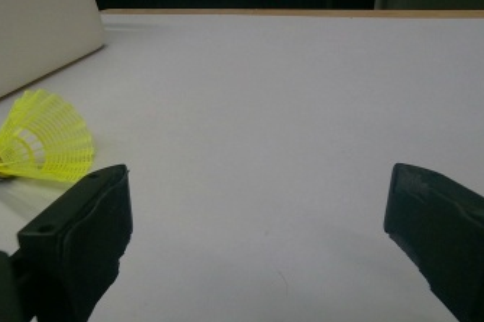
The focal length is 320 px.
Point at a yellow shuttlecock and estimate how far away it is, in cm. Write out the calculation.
Position in the image: (41, 148)
Endpoints: (31, 91), (31, 176)
Size in pixels = 176 − 91 = 85 px
Real size ≈ 5.7 cm
Distance = focal length × real size / size in pixels = 320 × 5.7 / 85 = 21.5 cm
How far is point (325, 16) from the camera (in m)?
0.423
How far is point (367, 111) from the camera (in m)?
0.238
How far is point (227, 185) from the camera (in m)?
0.196
